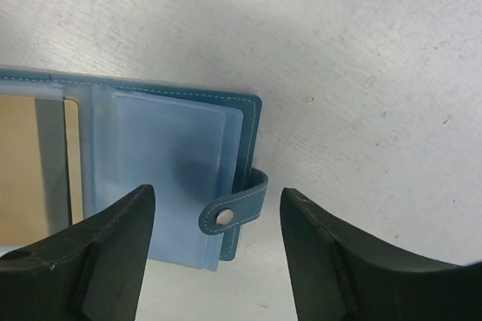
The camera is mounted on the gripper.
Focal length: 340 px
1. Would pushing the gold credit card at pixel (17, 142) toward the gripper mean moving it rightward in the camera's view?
yes
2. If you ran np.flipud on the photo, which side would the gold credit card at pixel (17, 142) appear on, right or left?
left
